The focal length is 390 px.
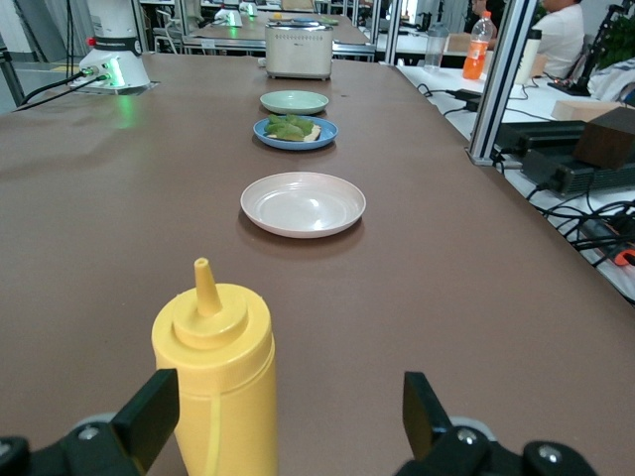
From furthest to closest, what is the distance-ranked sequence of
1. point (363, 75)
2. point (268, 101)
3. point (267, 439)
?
1. point (363, 75)
2. point (268, 101)
3. point (267, 439)

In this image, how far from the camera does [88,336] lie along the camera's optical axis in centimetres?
39.1

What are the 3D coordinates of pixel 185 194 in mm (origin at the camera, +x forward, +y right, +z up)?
(651, -229, 76)

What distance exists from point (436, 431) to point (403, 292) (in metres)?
0.363

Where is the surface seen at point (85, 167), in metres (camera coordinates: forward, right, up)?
(0.728, -0.447, 0.139)

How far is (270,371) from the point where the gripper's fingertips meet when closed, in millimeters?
47

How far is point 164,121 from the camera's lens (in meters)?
0.975

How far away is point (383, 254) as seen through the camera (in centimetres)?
53.3

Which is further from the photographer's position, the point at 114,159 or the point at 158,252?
the point at 114,159

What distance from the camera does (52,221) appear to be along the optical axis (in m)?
0.567

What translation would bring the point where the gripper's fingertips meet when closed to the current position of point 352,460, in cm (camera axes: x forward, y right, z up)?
(13.5, 3.7, -11.4)

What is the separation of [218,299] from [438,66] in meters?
1.947

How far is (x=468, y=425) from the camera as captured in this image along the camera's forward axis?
0.354 feet

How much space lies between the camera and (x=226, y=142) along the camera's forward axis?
0.866 metres

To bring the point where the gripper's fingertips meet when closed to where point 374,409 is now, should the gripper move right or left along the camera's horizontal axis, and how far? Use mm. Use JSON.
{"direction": "right", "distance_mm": 59}

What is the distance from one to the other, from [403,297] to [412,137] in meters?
0.600

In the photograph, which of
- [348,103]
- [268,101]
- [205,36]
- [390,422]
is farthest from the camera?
[205,36]

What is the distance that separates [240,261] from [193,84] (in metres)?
1.039

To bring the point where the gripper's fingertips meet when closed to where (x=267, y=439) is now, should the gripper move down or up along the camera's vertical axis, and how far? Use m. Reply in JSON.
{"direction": "down", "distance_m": 0.063}

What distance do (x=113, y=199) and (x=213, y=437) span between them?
1.798 feet

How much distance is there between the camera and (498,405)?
34.5 centimetres

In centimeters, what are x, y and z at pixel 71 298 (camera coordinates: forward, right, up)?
(43.5, -28.4, -6.8)

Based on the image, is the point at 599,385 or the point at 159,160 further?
the point at 159,160

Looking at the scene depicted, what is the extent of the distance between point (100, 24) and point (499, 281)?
1.262 meters

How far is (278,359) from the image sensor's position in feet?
1.237

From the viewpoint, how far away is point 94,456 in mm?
96

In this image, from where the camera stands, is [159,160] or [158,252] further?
[159,160]
